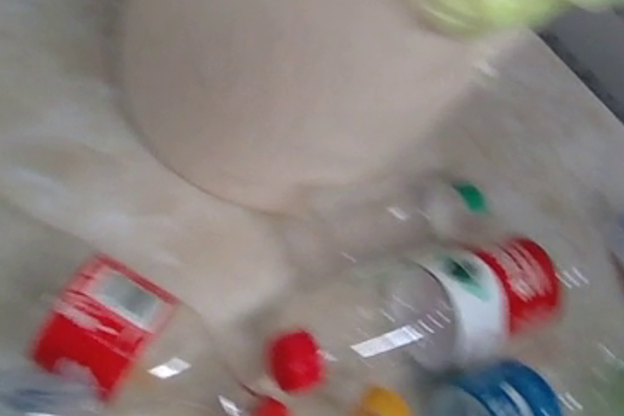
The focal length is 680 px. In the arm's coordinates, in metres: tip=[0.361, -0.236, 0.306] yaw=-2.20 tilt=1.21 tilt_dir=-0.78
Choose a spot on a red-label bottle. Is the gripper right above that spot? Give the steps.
Red-label bottle: pixel (106, 320)
Spot straight below the gripper: below the image
Error right in the image ≈ -0.011 m
Error up in the image ≈ 0.100 m
Image right, in the arm's axes = (cos(yaw), sin(yaw)) = (cos(-2.20), sin(-2.20)) = (-0.589, -0.808)
Image up, in the arm's axes = (-sin(yaw), cos(yaw)) = (0.808, -0.589)
Move = error right × image right + error up × image up = -0.011 × (-0.589, -0.808) + 0.100 × (0.808, -0.589) = (0.087, -0.050) m
New position = tip + move = (0.361, -0.236) + (0.087, -0.050) = (0.448, -0.286) m
Length of the move = √(0.087² + (-0.050)²) = 0.100 m
Lined up (within 0.02 m)? 0.100 ≥ 0.02, so no
